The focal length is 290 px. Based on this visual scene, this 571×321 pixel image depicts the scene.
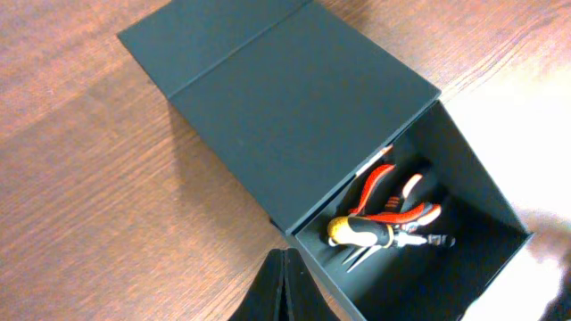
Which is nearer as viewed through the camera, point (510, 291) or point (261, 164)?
point (261, 164)

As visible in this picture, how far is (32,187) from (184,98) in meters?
0.16

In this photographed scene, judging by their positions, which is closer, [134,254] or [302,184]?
[302,184]

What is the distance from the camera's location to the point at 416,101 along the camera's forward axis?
0.27 m

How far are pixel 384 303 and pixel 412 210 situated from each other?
118 mm

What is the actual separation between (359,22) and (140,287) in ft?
1.25

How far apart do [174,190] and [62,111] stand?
12.8cm

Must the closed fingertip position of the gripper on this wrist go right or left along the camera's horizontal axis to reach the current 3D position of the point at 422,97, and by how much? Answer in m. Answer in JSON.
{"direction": "right", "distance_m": 0.130}

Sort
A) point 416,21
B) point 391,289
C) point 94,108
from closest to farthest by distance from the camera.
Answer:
point 94,108, point 391,289, point 416,21

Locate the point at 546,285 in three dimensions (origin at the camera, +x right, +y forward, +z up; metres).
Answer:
(0.370, 0.409, -0.177)

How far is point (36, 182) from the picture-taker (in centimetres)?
26.6

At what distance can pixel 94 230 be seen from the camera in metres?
0.28

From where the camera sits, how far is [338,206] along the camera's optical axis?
1.097ft

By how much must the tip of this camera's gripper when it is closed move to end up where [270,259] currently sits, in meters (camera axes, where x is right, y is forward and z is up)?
(-0.004, -0.012, 0.005)

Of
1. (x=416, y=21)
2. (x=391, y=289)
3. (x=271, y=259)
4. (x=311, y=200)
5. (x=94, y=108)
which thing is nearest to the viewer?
(x=271, y=259)

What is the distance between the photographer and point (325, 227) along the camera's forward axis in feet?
1.08

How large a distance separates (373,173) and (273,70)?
0.16m

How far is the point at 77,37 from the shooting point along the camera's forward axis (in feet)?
0.91

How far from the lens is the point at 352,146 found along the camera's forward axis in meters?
0.26

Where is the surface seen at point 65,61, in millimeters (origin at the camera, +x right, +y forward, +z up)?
(-212, 276, 96)

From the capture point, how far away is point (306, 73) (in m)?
0.30

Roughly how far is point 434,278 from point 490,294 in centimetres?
11.7

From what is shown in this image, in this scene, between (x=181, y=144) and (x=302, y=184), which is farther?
(x=181, y=144)

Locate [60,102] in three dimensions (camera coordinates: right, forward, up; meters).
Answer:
(-0.215, 0.273, 0.056)

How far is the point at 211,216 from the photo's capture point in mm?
303

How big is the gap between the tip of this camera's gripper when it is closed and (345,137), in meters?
0.19

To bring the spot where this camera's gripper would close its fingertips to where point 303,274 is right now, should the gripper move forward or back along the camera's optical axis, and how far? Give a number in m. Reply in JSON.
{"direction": "back", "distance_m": 0.022}
